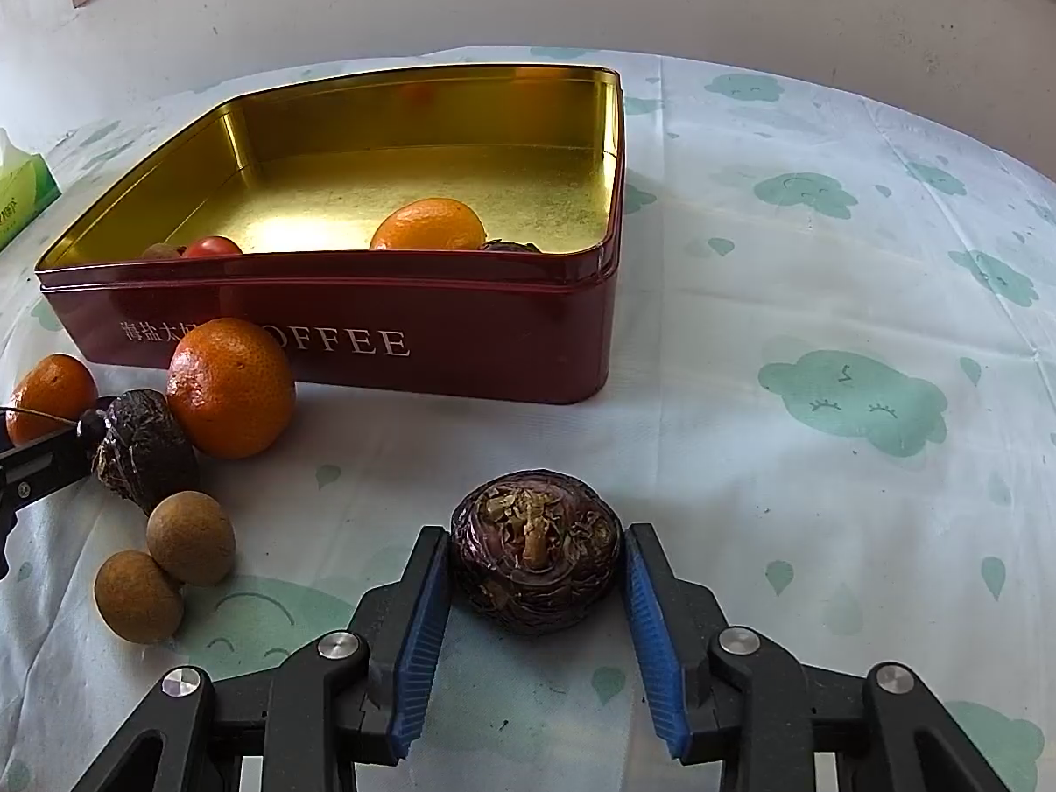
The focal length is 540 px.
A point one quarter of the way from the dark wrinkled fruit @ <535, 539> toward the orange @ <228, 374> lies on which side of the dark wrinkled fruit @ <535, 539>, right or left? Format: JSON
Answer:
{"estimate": "left"}
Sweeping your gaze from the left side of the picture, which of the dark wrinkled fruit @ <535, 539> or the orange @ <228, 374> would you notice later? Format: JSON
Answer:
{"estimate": "the dark wrinkled fruit"}
